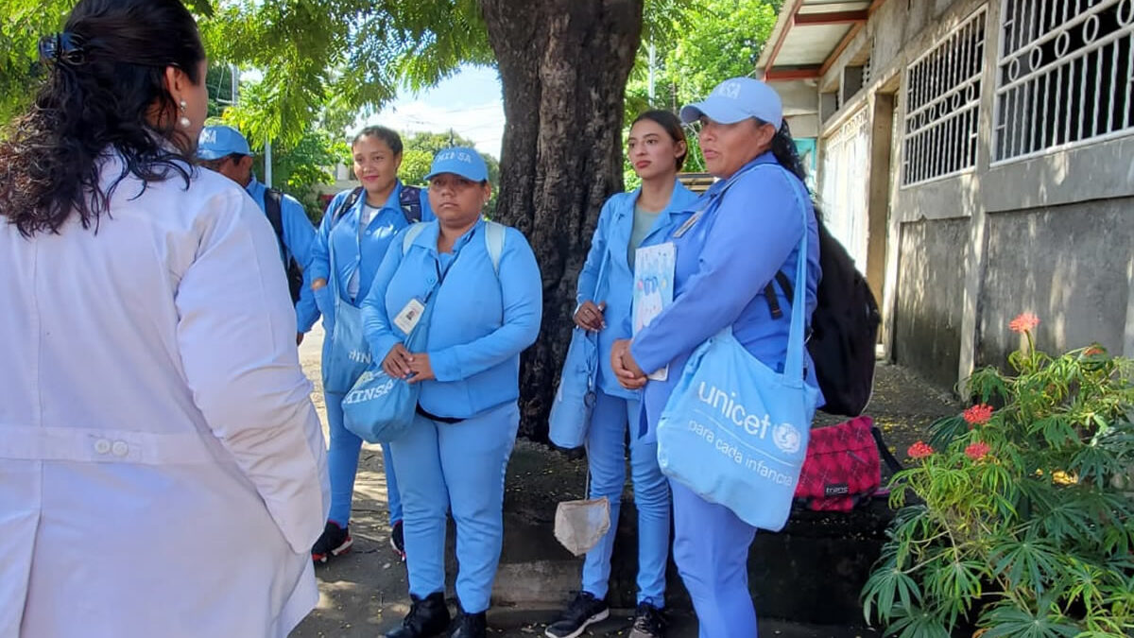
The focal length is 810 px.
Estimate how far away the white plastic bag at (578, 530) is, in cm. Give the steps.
Edge pixels: (581, 499), (581, 555)
Physical size ≈ 19.3 cm
Apparent size = 555 - 499 = 56 px
Depth = focal length * physical size / apparent size = 810 * 19.3 / 56 = 279.2 cm
